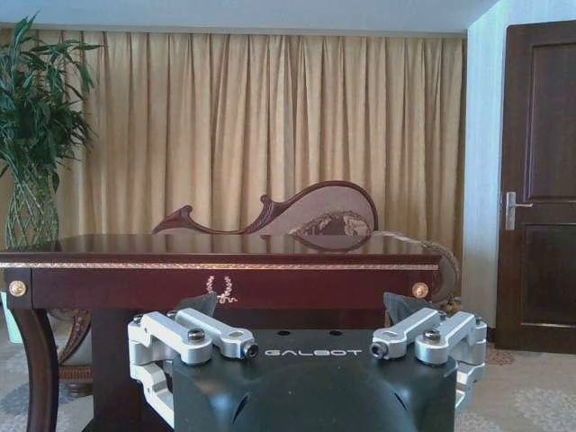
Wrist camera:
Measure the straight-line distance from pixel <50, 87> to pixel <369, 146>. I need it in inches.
97.6 inches
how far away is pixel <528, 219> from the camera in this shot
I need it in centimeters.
218.2 centimeters
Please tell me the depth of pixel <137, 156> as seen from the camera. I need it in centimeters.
303.0 centimeters
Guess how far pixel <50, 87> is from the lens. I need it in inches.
94.7 inches
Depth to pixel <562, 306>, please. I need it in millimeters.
2181 millimeters
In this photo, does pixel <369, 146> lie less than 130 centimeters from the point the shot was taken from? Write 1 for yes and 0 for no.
0
